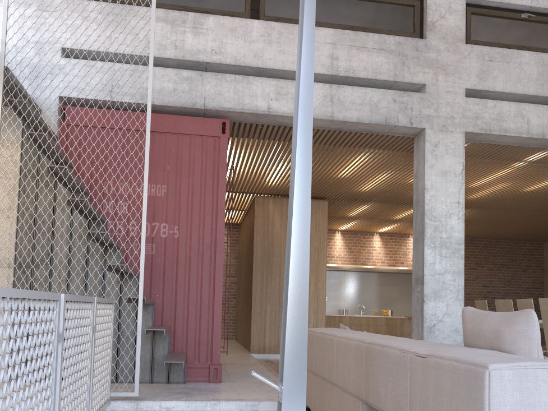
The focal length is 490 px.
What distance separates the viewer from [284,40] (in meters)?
6.25

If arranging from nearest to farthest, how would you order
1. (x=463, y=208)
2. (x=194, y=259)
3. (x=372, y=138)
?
1. (x=194, y=259)
2. (x=463, y=208)
3. (x=372, y=138)

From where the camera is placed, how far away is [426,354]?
83.2 inches

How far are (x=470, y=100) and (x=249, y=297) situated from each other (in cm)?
562

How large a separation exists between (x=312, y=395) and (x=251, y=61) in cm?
395

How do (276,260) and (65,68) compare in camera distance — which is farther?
(276,260)

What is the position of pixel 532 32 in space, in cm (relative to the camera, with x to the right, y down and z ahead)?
(341, -226, 695)

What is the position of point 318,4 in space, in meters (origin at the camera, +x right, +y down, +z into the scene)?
(0.55, -2.45, 6.53)

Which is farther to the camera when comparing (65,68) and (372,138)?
(372,138)

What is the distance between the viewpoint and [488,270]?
1460cm

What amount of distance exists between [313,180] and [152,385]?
4.92m

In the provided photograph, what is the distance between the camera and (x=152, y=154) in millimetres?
5849

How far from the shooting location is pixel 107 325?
4058 millimetres

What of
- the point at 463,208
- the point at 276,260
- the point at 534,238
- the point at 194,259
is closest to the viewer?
the point at 194,259

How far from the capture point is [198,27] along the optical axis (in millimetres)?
6113

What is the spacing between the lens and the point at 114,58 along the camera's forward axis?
19.7ft

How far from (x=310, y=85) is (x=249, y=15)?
4.71 m

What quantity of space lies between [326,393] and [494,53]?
16.9 ft

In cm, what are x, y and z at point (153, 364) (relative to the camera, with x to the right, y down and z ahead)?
(-134, 175, 525)

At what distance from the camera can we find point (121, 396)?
4365 millimetres

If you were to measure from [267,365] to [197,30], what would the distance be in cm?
518

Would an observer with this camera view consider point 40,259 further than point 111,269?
Yes

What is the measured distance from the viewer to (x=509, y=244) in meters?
14.9
